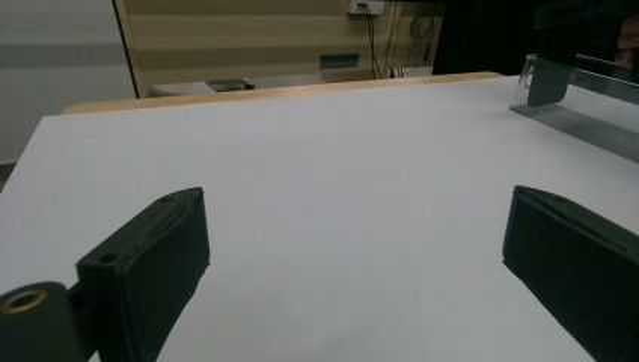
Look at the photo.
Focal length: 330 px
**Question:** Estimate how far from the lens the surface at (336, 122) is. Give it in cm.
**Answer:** 38

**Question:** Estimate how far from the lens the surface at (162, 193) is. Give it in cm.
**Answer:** 25

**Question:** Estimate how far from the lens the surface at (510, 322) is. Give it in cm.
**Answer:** 17

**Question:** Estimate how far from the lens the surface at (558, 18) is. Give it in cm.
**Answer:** 37

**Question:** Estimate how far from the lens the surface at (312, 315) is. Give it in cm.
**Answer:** 17

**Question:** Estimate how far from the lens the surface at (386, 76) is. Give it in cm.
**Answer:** 176

